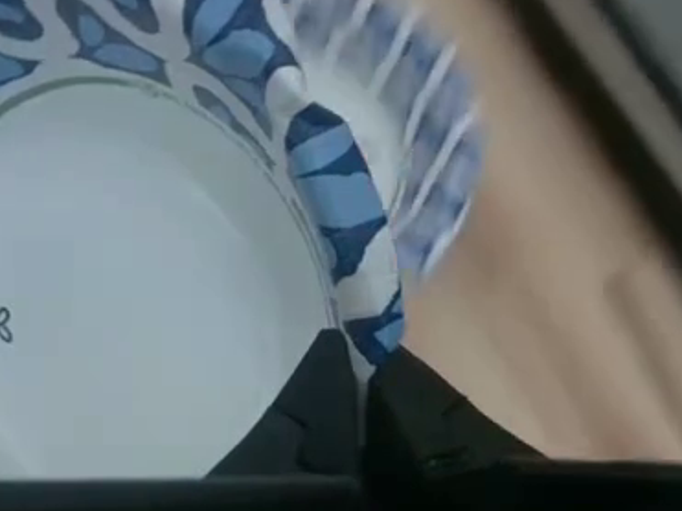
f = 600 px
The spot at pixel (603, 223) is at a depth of 353 mm.
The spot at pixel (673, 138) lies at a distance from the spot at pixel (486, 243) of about 124 mm.
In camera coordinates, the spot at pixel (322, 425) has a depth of 70 mm.
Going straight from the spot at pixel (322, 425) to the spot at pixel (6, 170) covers 128 mm.
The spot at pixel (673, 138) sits 356 mm from the camera.
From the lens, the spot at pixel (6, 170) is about 152 mm away.
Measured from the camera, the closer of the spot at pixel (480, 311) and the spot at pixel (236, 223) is the spot at pixel (236, 223).
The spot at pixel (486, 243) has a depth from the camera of 340 mm.
